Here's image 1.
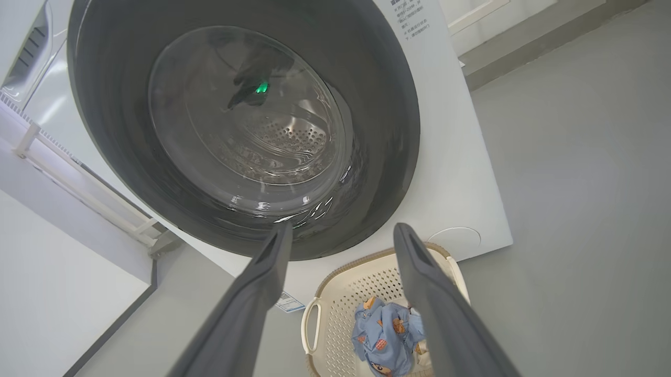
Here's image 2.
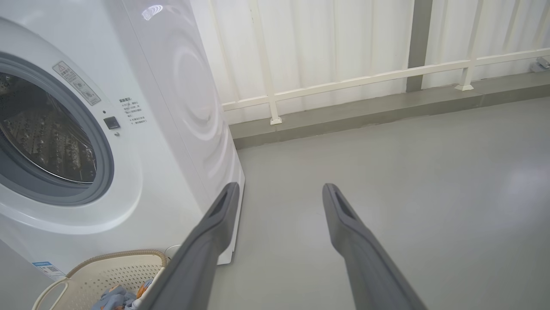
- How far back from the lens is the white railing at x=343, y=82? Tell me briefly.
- Maybe 1229 mm.
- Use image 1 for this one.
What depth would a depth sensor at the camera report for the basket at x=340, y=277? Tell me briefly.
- Approximately 568 mm.
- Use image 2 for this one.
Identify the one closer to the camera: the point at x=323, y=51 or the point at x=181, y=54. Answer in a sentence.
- The point at x=181, y=54 is in front.
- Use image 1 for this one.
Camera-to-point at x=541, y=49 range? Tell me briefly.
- Close to 936 mm.
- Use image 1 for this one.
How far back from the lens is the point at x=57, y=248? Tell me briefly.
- Somewhere near 1245 mm.
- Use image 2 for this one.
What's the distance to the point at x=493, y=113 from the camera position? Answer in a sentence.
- I'd say 1043 mm.
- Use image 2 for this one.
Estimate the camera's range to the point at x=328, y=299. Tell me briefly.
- Close to 498 mm.
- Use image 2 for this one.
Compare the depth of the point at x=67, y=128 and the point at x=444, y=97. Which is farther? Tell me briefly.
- The point at x=444, y=97.
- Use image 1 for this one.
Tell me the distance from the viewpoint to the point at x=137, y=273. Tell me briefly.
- 1504 mm, roughly.
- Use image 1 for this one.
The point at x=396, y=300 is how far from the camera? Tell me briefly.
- Looks like 589 mm.
